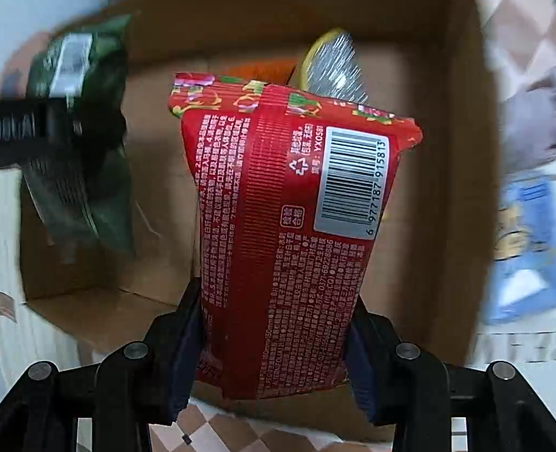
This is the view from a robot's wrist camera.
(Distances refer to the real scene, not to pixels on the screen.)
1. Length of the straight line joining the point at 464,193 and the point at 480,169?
29 millimeters.
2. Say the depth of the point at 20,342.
436 millimeters.
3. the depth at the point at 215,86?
93 millimeters.
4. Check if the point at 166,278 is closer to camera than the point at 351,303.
No.
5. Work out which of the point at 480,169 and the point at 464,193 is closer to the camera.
The point at 480,169.
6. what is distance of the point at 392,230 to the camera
224 millimeters.
